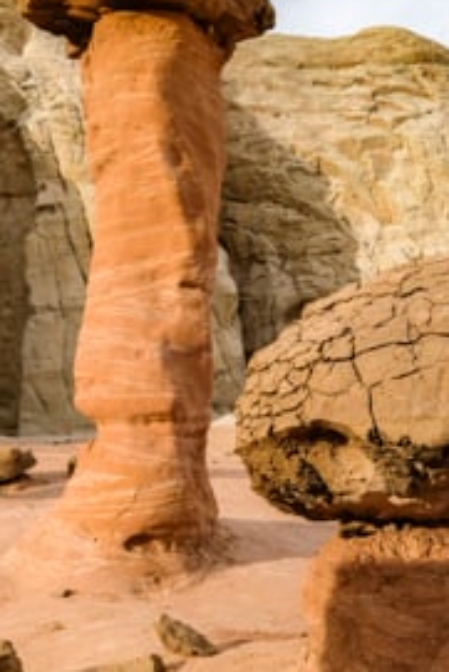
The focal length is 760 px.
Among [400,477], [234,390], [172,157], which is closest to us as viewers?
[400,477]

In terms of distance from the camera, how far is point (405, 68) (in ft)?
77.1

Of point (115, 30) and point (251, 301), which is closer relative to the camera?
point (115, 30)

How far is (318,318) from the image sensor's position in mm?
2489

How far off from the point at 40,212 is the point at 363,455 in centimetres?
1817

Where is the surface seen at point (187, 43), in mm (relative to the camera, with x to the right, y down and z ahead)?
(-293, -2250, 5878)

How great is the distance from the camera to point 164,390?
544cm

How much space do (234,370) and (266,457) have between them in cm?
1721

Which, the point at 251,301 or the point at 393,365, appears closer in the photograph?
the point at 393,365

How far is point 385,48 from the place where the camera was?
79.0 feet

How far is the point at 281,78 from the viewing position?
78.1ft

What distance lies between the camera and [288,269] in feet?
72.9

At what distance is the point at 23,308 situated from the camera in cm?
1946

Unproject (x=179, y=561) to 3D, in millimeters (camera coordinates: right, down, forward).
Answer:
(-309, 1540, 5148)

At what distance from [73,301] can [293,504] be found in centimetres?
1678

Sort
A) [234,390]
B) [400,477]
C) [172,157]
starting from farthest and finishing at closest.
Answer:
[234,390] → [172,157] → [400,477]

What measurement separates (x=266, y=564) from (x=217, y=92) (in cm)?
377

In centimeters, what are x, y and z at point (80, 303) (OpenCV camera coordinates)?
(-353, -79, 1845)

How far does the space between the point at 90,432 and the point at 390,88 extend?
13709 millimetres

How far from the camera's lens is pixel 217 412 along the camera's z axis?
63.5 ft

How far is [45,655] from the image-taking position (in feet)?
11.5

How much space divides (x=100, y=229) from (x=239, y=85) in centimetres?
1914

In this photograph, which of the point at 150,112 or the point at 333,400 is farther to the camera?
the point at 150,112
